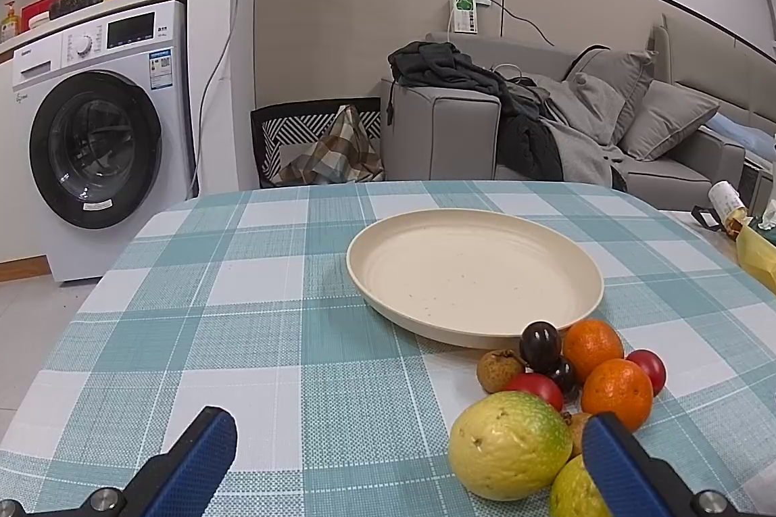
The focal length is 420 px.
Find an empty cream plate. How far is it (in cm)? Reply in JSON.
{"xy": [474, 273], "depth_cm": 33.6}
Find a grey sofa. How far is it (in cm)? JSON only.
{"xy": [669, 180], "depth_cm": 117.9}
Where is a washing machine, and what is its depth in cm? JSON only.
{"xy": [96, 138], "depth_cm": 103.6}
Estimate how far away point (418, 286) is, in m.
0.32
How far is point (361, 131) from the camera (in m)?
1.56
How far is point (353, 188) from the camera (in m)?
0.53
